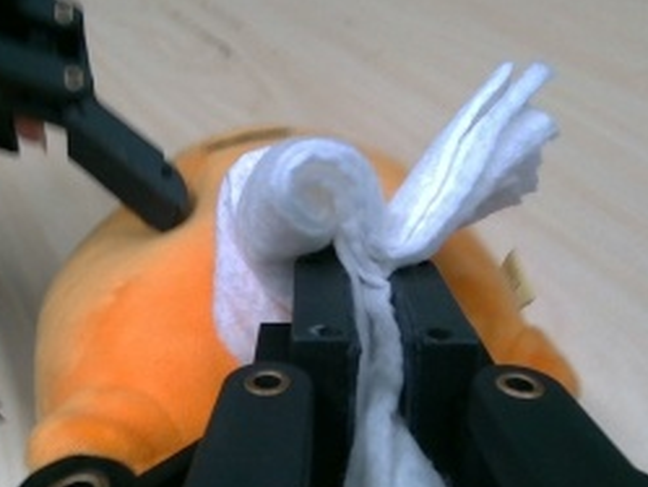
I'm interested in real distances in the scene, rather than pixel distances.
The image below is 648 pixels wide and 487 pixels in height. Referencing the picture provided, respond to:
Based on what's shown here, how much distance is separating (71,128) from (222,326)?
79 millimetres

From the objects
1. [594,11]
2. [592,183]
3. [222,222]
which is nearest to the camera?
[222,222]

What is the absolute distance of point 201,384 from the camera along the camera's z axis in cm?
9.7

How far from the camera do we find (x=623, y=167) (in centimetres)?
27.4

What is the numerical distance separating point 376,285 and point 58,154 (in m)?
0.283

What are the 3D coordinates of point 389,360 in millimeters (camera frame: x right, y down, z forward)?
(10, 18, 85)

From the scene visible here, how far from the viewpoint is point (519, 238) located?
0.251m

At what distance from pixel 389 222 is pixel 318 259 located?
0.046 ft

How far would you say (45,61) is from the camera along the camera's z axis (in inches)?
5.75

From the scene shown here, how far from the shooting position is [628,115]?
298 mm

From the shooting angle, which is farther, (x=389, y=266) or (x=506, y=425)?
(x=389, y=266)

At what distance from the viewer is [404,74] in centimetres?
34.1

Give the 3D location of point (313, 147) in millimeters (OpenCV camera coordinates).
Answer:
(-2, -16, 93)

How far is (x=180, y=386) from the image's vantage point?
97 mm

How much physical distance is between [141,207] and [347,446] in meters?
0.098

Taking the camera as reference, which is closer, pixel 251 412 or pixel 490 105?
pixel 251 412

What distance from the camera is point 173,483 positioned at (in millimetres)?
61

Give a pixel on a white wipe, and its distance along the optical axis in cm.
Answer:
[326,217], 9.4 cm
